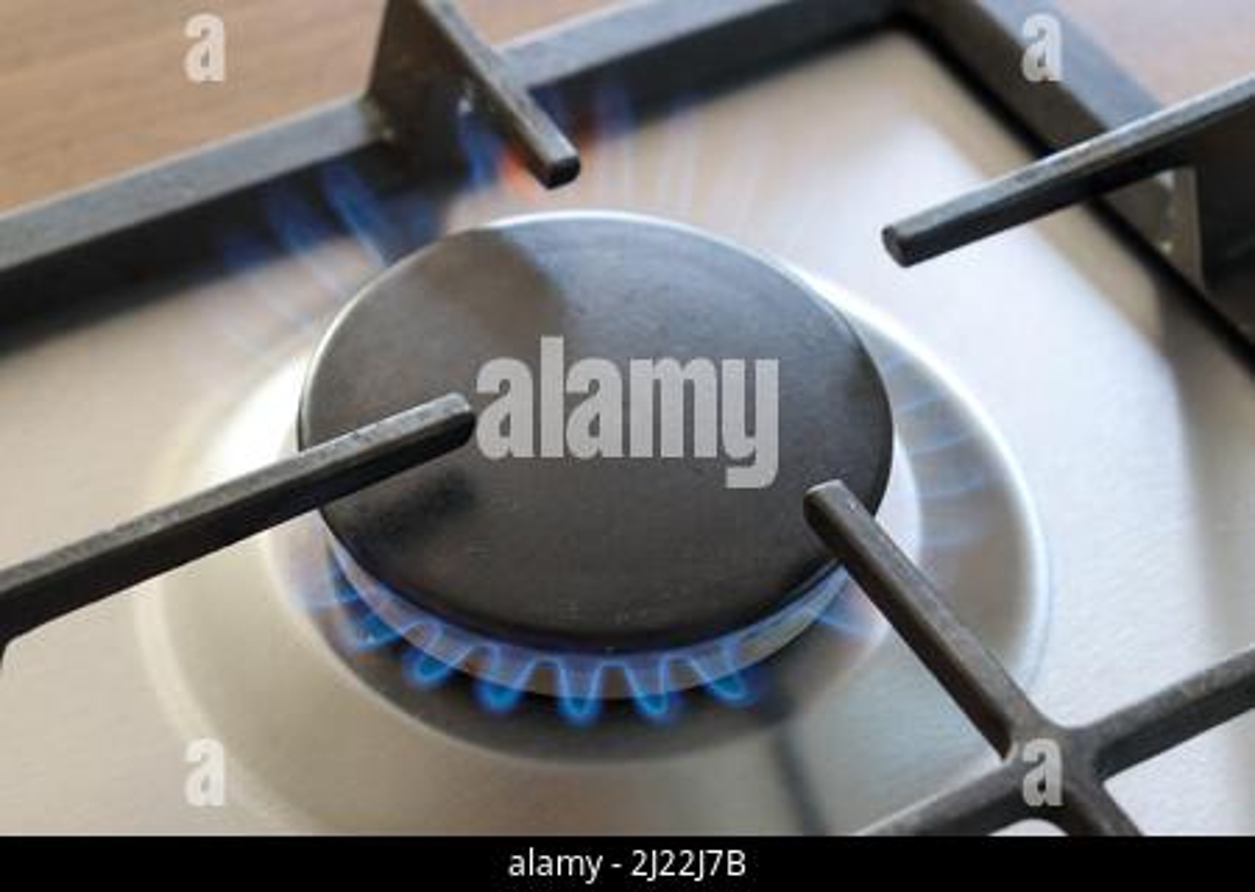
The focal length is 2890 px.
**Question:** Give me the width of the burner ring near (573, 505), please. In m, please.
**Answer:** 0.075

